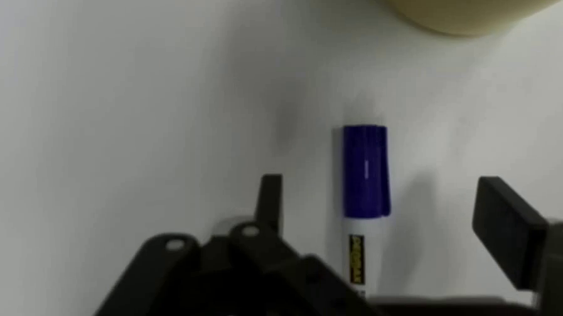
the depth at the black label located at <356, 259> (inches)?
7.7 inches.
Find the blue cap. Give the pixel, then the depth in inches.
<364, 170>, 7.2 inches
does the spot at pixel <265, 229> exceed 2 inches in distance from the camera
Yep.
